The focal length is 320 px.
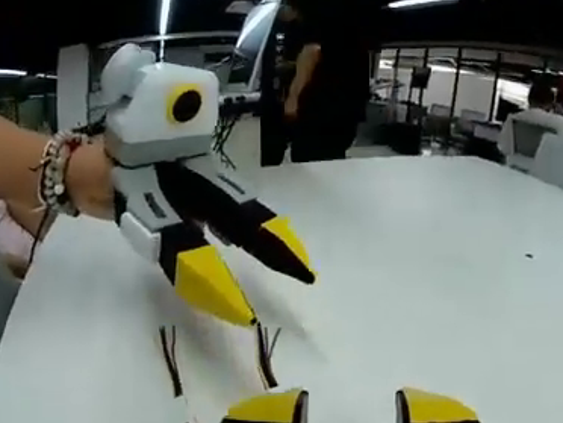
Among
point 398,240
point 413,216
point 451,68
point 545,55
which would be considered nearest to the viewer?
point 398,240

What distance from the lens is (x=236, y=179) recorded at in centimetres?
23.4

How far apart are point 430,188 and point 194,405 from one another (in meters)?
0.54

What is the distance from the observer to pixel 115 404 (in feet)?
0.53

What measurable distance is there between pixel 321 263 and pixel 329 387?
15.3 centimetres

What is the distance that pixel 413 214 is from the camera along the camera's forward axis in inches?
17.21

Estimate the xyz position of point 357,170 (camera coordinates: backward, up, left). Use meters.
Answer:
(-0.664, 0.089, -0.160)

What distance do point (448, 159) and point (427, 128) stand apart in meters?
4.21

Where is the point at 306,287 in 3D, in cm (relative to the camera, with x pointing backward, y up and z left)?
(-27.8, -6.7, -2.2)

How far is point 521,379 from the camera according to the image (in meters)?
0.15

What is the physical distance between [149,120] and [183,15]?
5.74 m

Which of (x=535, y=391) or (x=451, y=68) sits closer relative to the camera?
(x=535, y=391)

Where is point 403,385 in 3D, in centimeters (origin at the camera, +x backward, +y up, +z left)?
(-16.9, -11.0, -7.4)

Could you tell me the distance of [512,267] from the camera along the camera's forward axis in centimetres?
29.2

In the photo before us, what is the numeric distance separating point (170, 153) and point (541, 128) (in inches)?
87.72

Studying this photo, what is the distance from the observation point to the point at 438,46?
454.5 cm

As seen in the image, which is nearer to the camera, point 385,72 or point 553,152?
point 553,152

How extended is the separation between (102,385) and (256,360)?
11.5cm

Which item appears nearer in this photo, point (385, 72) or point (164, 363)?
point (164, 363)

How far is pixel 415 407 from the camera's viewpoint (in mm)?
77

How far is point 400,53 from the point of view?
504.3 centimetres

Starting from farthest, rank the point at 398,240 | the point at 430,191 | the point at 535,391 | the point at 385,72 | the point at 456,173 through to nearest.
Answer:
the point at 385,72 → the point at 456,173 → the point at 430,191 → the point at 398,240 → the point at 535,391

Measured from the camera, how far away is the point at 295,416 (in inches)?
3.31
